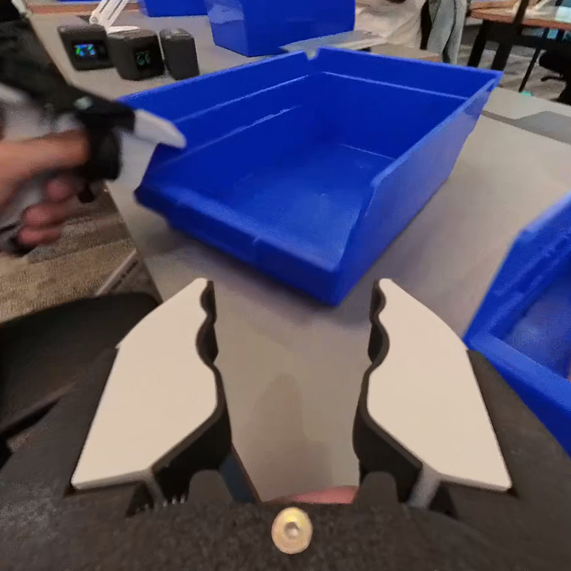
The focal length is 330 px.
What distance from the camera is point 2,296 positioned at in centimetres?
127.8

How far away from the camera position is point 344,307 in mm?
238

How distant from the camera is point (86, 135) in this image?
22.6 centimetres

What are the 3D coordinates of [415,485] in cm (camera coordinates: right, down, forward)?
(2.6, 4.0, 6.2)

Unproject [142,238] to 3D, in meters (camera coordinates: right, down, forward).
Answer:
(-0.128, -0.041, 0.302)

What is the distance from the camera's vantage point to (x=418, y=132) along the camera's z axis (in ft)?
1.249

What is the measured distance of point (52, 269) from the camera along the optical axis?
139.6 centimetres

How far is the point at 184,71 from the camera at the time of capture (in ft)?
1.938

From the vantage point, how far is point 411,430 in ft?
0.216

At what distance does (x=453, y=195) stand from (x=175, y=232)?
0.962 ft

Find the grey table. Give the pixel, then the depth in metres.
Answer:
[286,341], 0.216 metres

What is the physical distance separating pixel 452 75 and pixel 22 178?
384mm

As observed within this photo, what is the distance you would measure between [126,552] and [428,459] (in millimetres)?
53

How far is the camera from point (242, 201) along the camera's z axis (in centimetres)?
34.6

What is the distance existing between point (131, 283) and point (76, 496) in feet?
1.725
